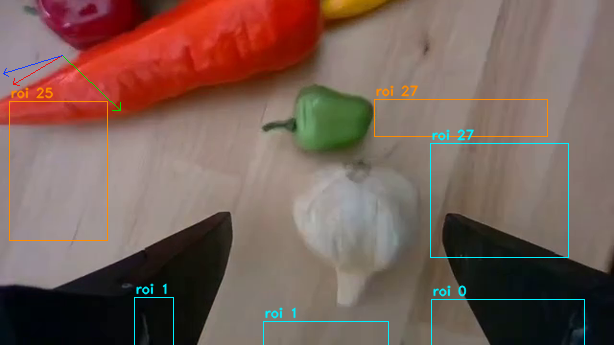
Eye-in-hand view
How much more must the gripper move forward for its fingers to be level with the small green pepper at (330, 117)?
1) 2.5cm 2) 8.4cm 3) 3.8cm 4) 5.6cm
1
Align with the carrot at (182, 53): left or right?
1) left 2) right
1
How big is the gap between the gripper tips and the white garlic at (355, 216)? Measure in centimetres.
0.8cm.
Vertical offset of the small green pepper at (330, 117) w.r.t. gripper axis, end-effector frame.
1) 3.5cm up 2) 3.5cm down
1
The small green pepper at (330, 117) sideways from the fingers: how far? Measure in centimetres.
0.2cm left.
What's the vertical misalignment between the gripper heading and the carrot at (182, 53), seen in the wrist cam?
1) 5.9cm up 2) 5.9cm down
1
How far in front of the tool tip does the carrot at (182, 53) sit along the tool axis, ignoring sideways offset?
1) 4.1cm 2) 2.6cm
2
